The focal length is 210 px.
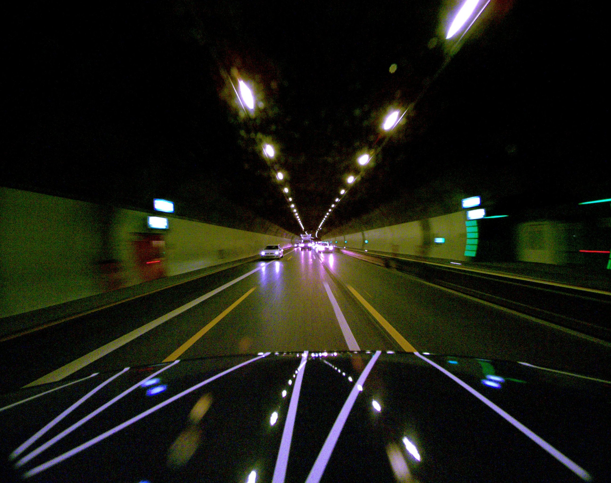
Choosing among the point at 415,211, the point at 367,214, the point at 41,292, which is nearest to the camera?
the point at 41,292

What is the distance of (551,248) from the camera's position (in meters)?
9.48

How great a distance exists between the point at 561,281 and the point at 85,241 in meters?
15.8

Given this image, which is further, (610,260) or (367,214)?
(367,214)

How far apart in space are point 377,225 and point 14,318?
1139 inches

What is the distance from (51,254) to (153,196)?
153 inches

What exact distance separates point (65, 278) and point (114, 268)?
158cm

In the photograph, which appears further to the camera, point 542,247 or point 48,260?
point 542,247

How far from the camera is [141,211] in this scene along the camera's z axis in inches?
348

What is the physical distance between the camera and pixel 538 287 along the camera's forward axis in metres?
7.00

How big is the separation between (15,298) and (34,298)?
1.17 ft

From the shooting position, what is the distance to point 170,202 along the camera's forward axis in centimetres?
1030

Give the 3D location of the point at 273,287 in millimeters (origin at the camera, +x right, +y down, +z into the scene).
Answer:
(-1248, 1648, 8142)

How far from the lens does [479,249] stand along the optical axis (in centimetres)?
1208

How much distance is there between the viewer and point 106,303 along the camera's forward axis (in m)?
6.32

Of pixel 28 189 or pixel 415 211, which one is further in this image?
pixel 415 211

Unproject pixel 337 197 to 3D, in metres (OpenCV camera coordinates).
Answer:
(4.26, -6.34, 29.36)

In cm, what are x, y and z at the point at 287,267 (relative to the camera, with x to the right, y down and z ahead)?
(-127, 158, 1453)

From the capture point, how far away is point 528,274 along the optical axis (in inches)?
342

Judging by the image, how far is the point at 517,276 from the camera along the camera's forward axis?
8552 millimetres

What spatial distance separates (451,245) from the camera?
14.4m

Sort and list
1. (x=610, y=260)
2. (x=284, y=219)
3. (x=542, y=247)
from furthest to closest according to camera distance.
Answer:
1. (x=284, y=219)
2. (x=542, y=247)
3. (x=610, y=260)

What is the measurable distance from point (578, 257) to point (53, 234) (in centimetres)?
1820
